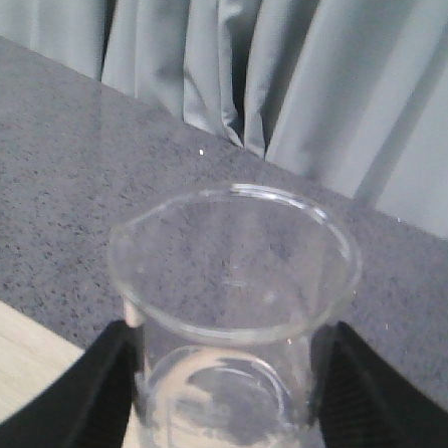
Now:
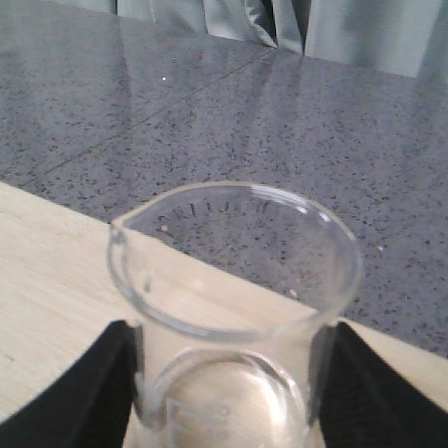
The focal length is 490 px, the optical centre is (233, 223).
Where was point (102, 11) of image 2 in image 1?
[88, 76]
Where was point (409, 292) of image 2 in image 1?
hidden
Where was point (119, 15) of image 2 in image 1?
[103, 83]
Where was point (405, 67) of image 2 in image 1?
[345, 186]
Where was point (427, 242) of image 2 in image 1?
hidden
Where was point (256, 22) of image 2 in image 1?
[229, 125]
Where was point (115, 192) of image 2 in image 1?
[103, 310]
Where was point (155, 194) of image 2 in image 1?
hidden
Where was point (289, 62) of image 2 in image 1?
[251, 162]
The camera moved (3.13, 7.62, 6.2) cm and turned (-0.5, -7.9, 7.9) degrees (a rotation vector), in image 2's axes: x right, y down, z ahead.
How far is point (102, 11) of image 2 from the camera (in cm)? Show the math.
In image 1: (88, 76)
Lens distortion: small
Corrected for the turn = (88, 76) rotated by (0.5, 7.9, -7.9) degrees = (140, 92)
Parallax in y = 92 - 11 = 81 px
Pixels from centre = 92 - 223 = -131 px
Depth = (focal length × move down - pixels from centre × move ahead) / parallax = (490 × 7.62 - (-131) × 6.2) / 81 = (3733.8 - (-812.2)) / 81 = 4546 / 81 = 56.1 cm
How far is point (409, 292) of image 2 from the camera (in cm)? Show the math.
In image 1: hidden, so can't triangulate
Depth ≈ 20.6 cm
